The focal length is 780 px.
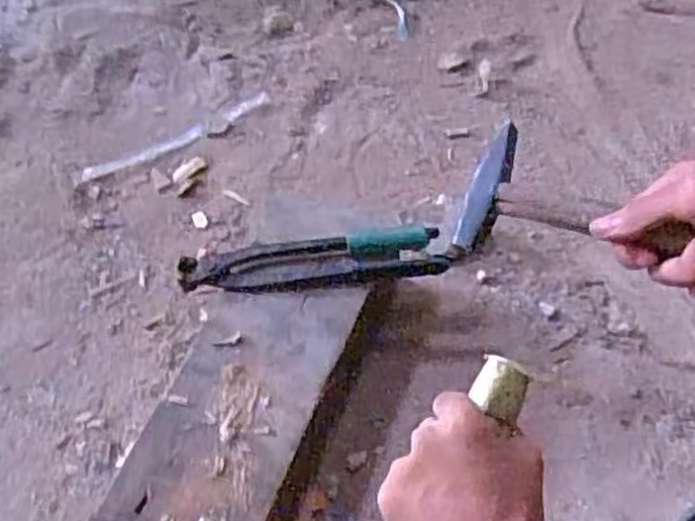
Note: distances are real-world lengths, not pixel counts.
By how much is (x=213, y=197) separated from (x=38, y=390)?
259 millimetres

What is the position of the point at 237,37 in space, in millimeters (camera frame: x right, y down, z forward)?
(-139, -282, 986)

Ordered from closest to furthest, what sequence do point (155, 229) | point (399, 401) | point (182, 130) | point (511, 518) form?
1. point (511, 518)
2. point (399, 401)
3. point (155, 229)
4. point (182, 130)

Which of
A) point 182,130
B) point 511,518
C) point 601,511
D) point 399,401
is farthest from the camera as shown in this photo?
point 182,130

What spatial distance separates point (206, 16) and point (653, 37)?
1.828 feet

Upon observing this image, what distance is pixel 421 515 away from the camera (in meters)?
0.419

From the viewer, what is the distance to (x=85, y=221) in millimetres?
800

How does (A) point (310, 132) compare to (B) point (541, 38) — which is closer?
(A) point (310, 132)

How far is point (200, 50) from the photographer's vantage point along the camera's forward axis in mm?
971

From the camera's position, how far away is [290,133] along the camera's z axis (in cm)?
86.4

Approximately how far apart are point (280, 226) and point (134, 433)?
217 mm

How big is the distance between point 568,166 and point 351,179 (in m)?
0.233

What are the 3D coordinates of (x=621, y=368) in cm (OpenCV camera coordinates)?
(23.8, 9.3, 68.7)

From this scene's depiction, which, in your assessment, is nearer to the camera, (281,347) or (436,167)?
(281,347)

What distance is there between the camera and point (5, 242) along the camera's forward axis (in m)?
0.788

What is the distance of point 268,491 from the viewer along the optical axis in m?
0.549

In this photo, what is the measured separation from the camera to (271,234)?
0.688 m

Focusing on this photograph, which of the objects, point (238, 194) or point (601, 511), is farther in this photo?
point (238, 194)

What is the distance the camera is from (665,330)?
0.703 meters

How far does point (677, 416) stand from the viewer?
657 mm

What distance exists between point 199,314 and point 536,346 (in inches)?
12.21

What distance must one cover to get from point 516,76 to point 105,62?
0.499m

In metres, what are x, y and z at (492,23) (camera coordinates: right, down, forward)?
(0.180, -0.294, 0.977)
